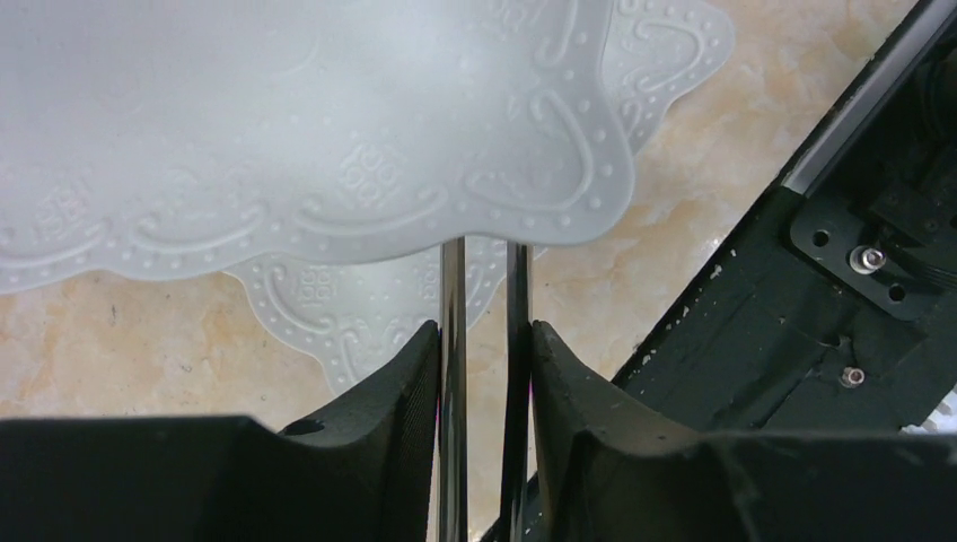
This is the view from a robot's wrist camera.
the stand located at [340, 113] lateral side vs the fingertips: left
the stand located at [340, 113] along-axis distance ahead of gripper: 15 mm
